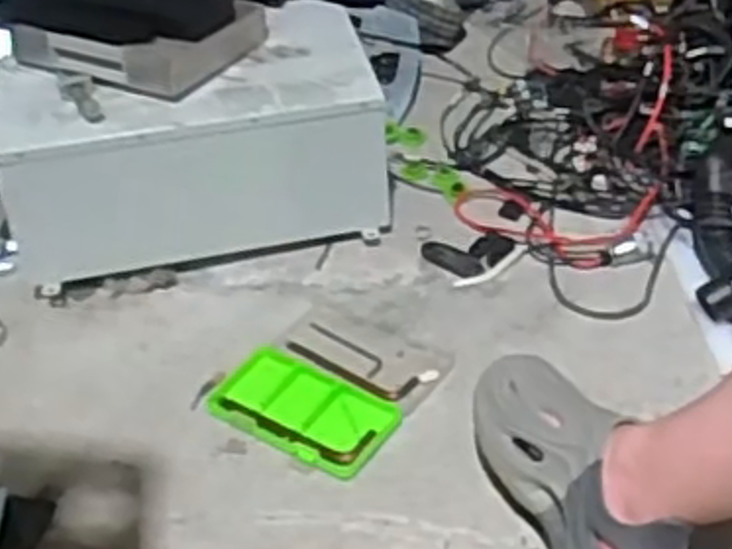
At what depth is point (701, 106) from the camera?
1452mm

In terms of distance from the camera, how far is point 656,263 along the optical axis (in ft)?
4.37

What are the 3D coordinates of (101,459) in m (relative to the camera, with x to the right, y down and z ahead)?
(-0.259, 0.181, 1.184)

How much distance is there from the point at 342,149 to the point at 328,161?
0.02m

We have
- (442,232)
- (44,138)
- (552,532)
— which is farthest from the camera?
(442,232)

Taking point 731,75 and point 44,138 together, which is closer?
point 44,138

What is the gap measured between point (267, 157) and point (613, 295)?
43.0 cm

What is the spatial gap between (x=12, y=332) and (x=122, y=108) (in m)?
0.28

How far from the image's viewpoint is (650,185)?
4.625 feet

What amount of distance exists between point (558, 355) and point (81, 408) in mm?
500

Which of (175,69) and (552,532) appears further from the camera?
(175,69)

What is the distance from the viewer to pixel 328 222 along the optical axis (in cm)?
140.5

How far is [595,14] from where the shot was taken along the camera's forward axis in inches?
69.64

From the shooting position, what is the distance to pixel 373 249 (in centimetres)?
139.6

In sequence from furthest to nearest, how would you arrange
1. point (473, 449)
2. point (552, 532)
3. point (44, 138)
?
1. point (44, 138)
2. point (473, 449)
3. point (552, 532)

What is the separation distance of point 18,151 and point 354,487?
0.50 m

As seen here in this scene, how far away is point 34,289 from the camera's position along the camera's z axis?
53.78 inches

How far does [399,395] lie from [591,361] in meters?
0.21

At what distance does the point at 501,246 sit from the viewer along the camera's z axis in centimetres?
138.5

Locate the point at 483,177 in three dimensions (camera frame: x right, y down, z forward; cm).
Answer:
(15.4, -12.7, 148.6)

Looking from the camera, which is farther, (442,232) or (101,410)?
(442,232)

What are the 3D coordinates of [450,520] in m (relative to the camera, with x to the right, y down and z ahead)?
(0.080, 0.227, 1.083)

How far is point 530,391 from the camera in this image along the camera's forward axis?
1.06m
